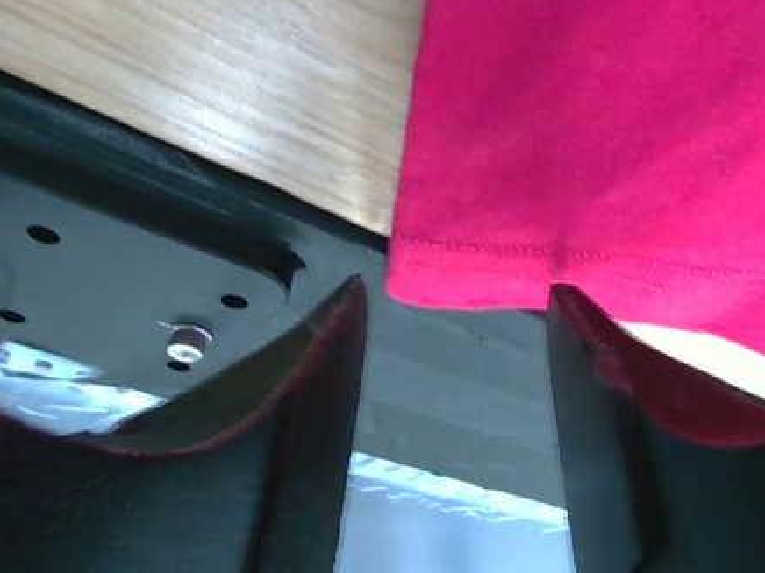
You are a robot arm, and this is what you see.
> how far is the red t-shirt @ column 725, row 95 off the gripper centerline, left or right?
right: 0.047m
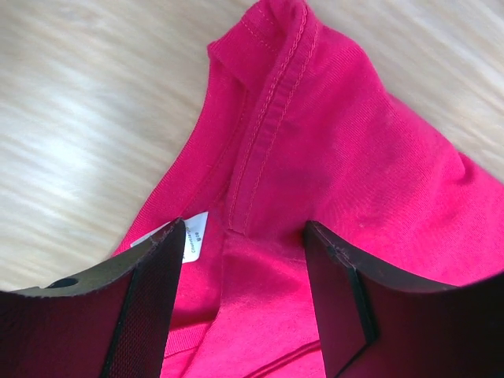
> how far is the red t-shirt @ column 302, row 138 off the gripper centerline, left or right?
right: 0.026m
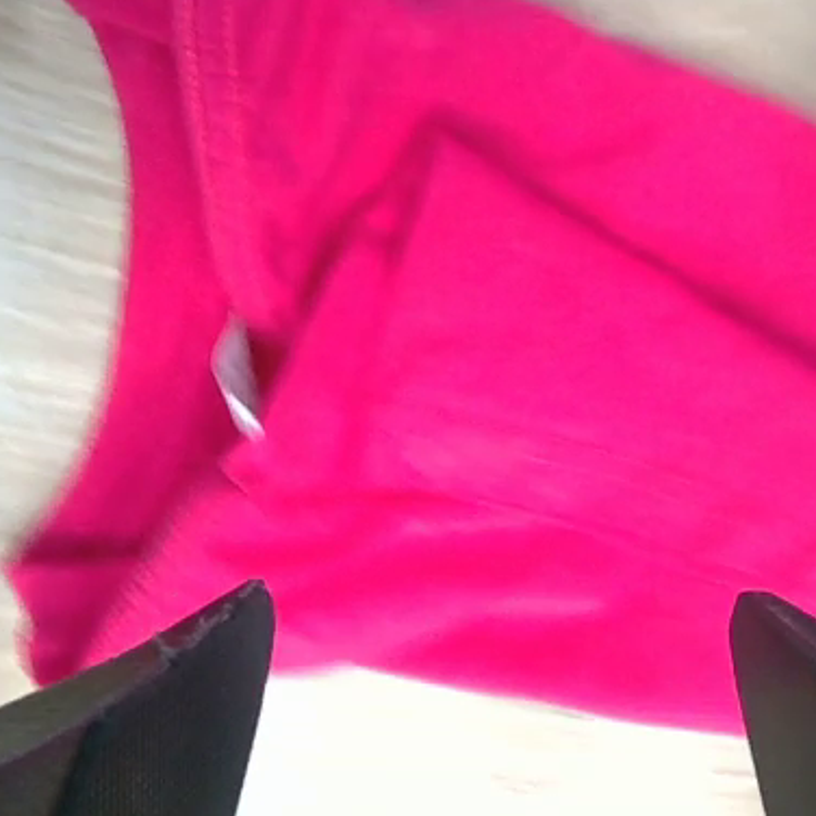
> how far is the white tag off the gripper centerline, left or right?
left: 0.071m
